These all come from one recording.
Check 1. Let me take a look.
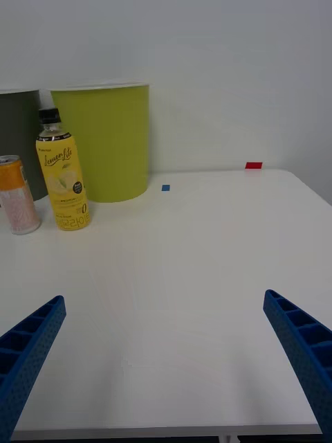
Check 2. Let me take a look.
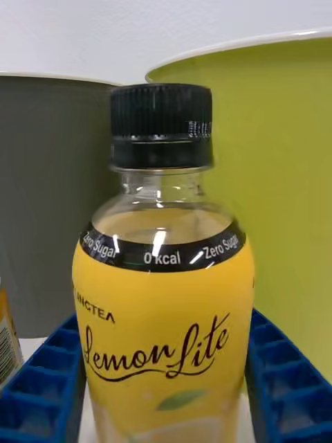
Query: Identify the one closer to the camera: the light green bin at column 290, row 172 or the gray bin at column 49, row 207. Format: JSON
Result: {"result": "light green bin"}
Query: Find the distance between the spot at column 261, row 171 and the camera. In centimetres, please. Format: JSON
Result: {"result_cm": 13.3}
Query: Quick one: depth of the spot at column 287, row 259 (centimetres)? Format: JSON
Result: {"result_cm": 15.1}
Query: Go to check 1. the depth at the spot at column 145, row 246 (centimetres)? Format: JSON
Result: {"result_cm": 44.5}
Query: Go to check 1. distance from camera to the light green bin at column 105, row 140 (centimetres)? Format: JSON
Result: {"result_cm": 52.1}
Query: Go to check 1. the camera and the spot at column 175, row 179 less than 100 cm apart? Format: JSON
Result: {"result": true}
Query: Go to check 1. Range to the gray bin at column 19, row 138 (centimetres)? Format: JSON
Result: {"result_cm": 54.3}
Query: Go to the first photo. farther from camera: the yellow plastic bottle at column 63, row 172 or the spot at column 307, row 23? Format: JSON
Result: {"result": "spot at column 307, row 23"}
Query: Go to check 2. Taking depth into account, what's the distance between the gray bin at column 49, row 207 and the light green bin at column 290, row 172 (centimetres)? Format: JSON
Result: {"result_cm": 17.5}
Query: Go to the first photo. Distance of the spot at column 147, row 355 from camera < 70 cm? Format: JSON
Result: {"result": true}
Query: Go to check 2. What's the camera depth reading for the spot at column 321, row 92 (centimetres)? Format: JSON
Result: {"result_cm": 11.0}
